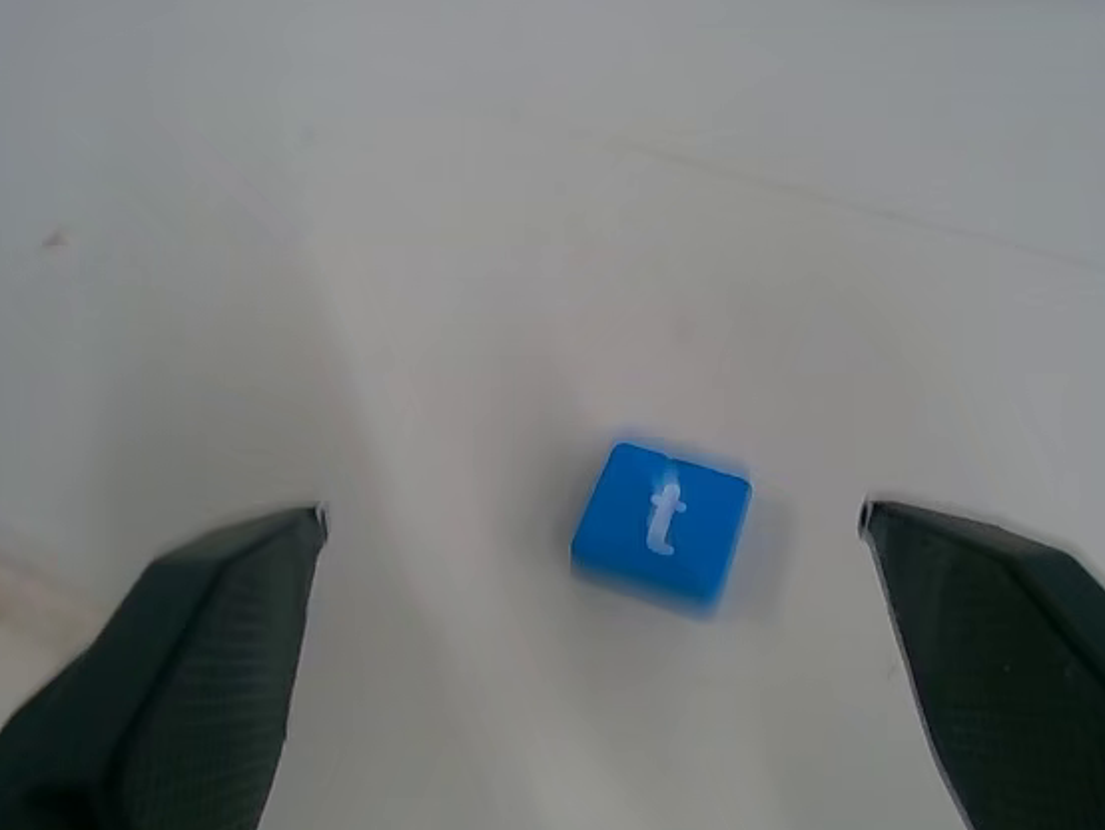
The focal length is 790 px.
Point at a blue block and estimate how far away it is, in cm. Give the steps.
Location: (663, 517)
Opposite edges: (589, 501), (734, 545)
Size in the image = √((734 - 589)² + (545 - 501)²) = 152 px
Real size ≈ 3.2 cm
Distance from the camera = focal length · real size / size in the image = 790 · 3.2 / 152 = 16.6 cm
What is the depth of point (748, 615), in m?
0.17
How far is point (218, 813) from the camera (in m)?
0.07
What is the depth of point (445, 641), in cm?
16.7
